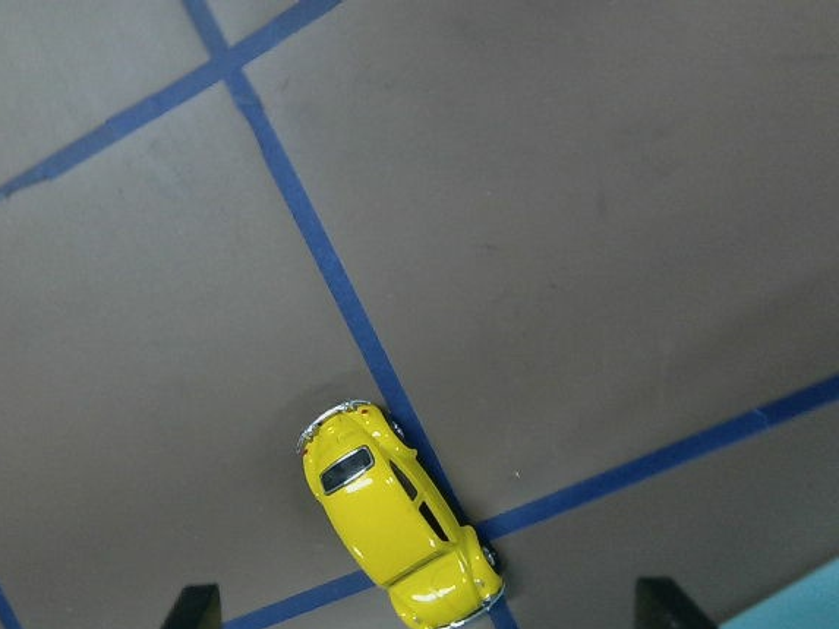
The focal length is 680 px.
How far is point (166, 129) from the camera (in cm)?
30.6
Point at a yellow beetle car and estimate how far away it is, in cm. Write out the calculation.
Position in the image: (385, 505)
Opposite edges: (319, 418), (472, 618)
Span in pixels = √((472 - 319)² + (618 - 418)²) = 252 px
True span ≈ 10.8 cm
Distance from the camera = focal length · true span / span in pixels = 680 · 10.8 / 252 = 29.1 cm
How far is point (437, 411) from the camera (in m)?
0.305
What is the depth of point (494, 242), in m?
0.290
